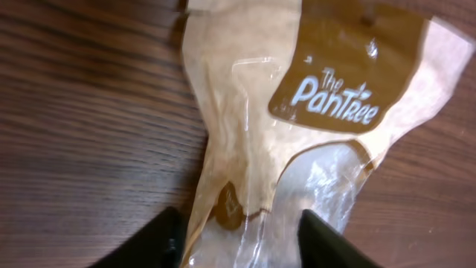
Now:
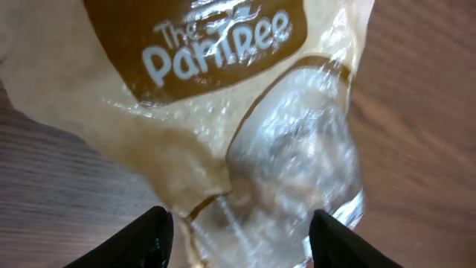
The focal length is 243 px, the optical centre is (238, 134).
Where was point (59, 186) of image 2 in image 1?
[25, 214]
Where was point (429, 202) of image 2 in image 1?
[435, 183]
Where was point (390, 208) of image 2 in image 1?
[389, 195]
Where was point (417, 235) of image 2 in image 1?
[430, 220]
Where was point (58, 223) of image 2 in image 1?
[34, 249]
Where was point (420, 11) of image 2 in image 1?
out of view
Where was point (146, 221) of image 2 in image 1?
on the gripper
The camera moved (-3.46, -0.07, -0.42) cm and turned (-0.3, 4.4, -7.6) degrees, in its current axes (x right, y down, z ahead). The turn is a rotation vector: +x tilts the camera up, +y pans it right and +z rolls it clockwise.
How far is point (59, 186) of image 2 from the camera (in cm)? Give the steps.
In image 1: (25, 214)
Lens distortion: small
With the camera's turn undone = (25, 214) rotated by (0.3, -4.4, 7.6) degrees = (-20, 186)
Parallax in x = -20 − 59 = -79 px
Pixels from centre = -20 − 238 = -258 px
Depth = (focal length × move right − pixels from centre × move ahead) / parallax = (243 × (-3.46) − (-258) × (-0.42)) / (-79) = (-840.78 − 108.36) / (-79) = -949.14 / (-79) = 12.0 cm
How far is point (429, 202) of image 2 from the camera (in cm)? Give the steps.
In image 1: (435, 183)
Lens distortion: small
With the camera's turn undone = (435, 183) rotated by (0.3, -4.4, 7.6) degrees = (398, 202)
Parallax in x = 398 − 429 = -31 px
Pixels from centre = 398 − 238 = 160 px
Depth = (focal length × move right − pixels from centre × move ahead) / parallax = (243 × (-3.46) − 160 × (-0.42)) / (-31) = (-840.78 − (-67.2)) / (-31) = -773.58 / (-31) = 25.0 cm
